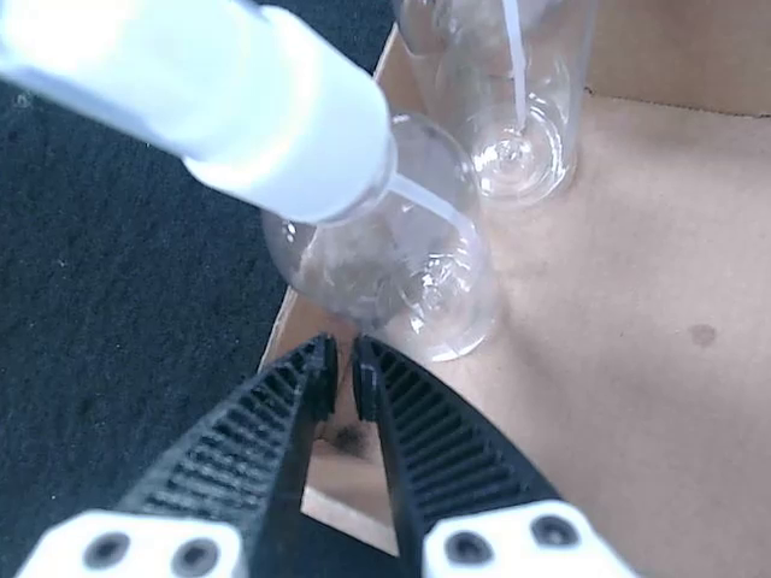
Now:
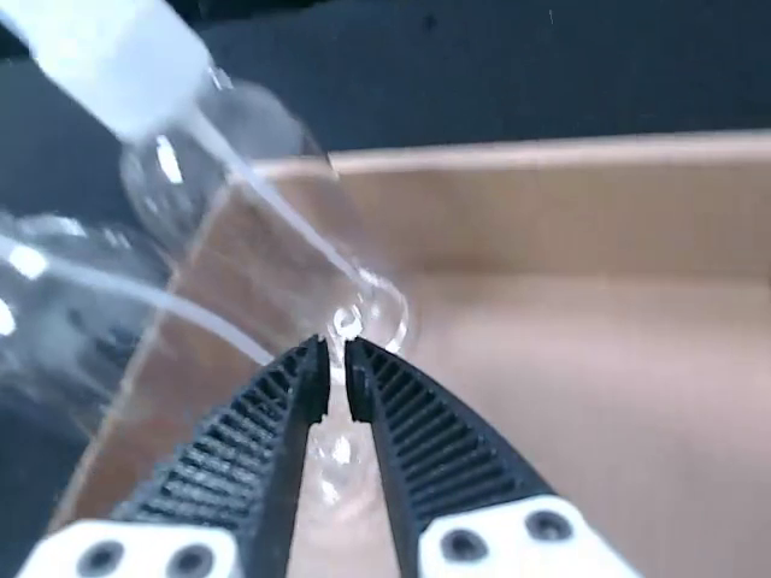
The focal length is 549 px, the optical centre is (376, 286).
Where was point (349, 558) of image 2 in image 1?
[486, 348]
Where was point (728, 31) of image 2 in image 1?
out of view
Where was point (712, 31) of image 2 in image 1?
out of view
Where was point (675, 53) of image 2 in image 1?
out of view
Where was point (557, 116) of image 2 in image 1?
out of view
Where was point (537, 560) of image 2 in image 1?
on the gripper
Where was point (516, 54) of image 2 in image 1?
out of view
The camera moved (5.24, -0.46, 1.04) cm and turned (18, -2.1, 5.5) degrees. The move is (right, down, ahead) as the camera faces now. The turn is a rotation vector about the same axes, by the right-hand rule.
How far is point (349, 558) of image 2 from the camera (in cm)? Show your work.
Same point in image 1: (486, 348)
Lens distortion: small
Without the rotation = (486, 348) rotated by (-18, 2.1, -5.5) degrees = (533, 523)
Disparity in x = 533 - 349 = 184 px
Pixels from centre = 533 - 376 = 157 px
Depth = (focal length × move right - pixels from centre × move ahead) / disparity = (549 × 5.24 - 157 × 1.04) / 184 = (2876.76 - 163.28) / 184 = 2713.48 / 184 = 14.7 cm
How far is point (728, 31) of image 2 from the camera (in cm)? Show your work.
Same point in image 1: out of view, so can't triangulate
Depth ≈ 19.5 cm
